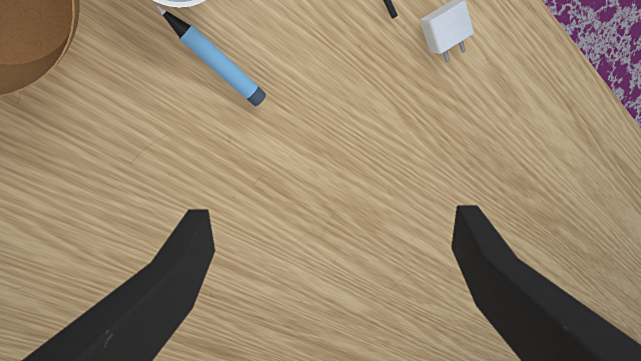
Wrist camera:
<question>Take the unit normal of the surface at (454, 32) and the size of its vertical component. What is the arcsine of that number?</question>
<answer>90 degrees</answer>
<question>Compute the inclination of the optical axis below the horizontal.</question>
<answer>60 degrees</answer>
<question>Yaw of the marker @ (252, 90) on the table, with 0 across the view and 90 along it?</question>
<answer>46 degrees</answer>
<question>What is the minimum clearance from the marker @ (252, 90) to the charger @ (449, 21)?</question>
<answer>16.4 cm</answer>
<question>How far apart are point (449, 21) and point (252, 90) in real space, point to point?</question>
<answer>19.5 cm</answer>
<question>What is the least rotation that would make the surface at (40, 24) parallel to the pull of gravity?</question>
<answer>90 degrees</answer>
